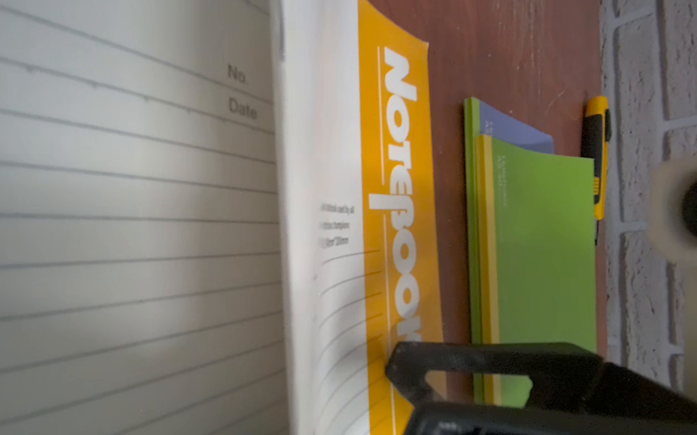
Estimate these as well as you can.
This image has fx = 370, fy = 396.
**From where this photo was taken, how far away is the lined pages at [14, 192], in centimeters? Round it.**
6 cm from the camera.

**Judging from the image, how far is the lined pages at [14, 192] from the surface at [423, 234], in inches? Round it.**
They're about 6 in apart.

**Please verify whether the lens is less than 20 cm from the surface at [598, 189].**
no

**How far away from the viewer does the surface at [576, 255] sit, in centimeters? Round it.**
I'd estimate 29 cm.

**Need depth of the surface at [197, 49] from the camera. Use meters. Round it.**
About 0.09 m from the camera.

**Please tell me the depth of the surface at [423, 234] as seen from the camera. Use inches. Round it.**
7 in from the camera.

